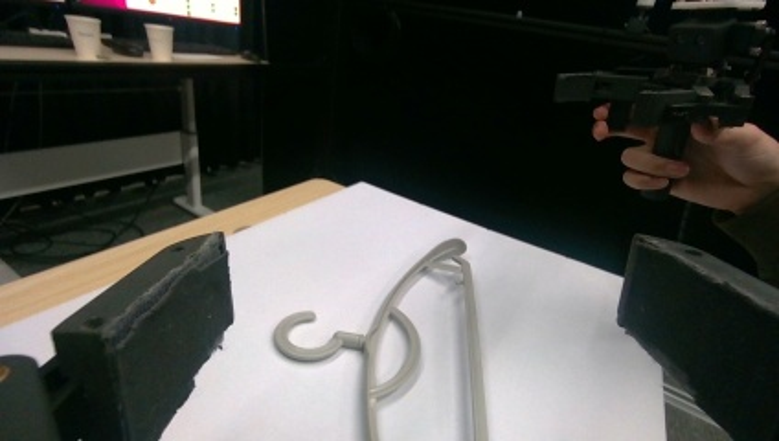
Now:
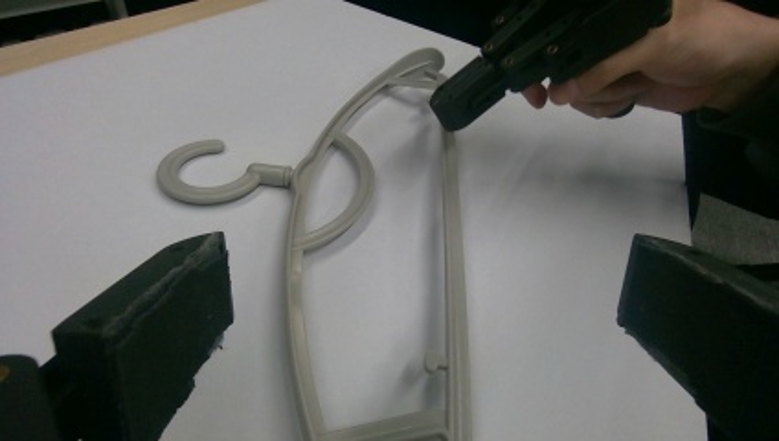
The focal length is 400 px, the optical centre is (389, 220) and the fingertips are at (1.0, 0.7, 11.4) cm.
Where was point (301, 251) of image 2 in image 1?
[374, 399]
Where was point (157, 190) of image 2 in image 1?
[273, 348]
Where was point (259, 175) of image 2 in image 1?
[342, 340]
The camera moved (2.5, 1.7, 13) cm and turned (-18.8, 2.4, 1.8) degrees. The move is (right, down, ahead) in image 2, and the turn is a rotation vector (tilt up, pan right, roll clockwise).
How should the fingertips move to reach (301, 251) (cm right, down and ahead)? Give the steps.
Same point in image 1: (374, 399)
Lens distortion: small
Corrected for the turn = (374, 399) rotated by (18.8, -2.4, -1.8) degrees = (362, 258)
Shift in x = 362 − 301 = 61 px
Pixels from centre = 362 − 389 = -27 px
Depth = (focal length × move right − pixels from centre × move ahead) / shift = (400 × 2.5 − (-27) × 13) / 61 = (1000 − (-351)) / 61 = 1351 / 61 = 22.1 cm
Right of the camera = (x − centre x) × depth / focal length = (301 − 389) × 22.1 / 400 = -4.9 cm
Down from the camera = (y − centre y) × depth / focal length = (251 − 220) × 22.1 / 400 = 1.7 cm
Offset = (right, down, depth) − fingertips = (-4.9, 1.7, 22.1) − (1.0, 0.7, 11.4) = (-5.9, 1.0, 10.7) cm
Is that point where the fingertips would close? no
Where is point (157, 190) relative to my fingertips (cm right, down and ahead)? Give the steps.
Same point in image 1: (273, 348)
Lens distortion: small
Corrected for the turn = (273, 348) rotated by (18.8, -2.4, -1.8) degrees = (263, 217)
Shift in x = 263 − 157 = 106 px
Pixels from centre = 263 − 389 = -126 px
Depth = (focal length × move right − pixels from centre × move ahead) / shift = (400 × 2.5 − (-126) × 13) / 106 = (1000 − (-1638)) / 106 = 2638 / 106 = 24.9 cm
Right of the camera ≈ -14.6 cm
Down from the camera ≈ -1.9 cm
Offset = (right, down, depth) − fingertips = (-14.6, -1.9, 24.9) − (1.0, 0.7, 11.4) = (-15.6, -2.6, 13.5) cm
Is that point where the fingertips would close? no
